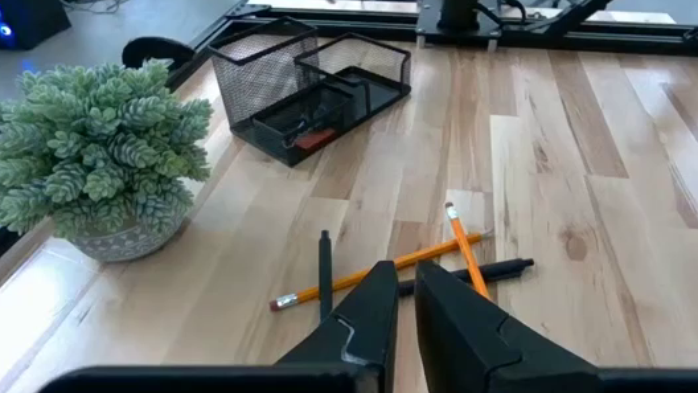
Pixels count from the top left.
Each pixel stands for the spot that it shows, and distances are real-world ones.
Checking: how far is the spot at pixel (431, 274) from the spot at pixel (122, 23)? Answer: roughly 3693 mm
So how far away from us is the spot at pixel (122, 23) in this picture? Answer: roughly 3164 mm
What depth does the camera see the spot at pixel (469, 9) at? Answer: roughly 624 mm
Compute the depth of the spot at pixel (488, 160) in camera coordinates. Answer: roughly 432 mm
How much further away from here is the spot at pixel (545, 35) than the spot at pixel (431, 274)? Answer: roughly 525 mm
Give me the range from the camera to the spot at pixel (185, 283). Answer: roughly 335 mm
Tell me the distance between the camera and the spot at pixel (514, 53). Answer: roughly 618 mm
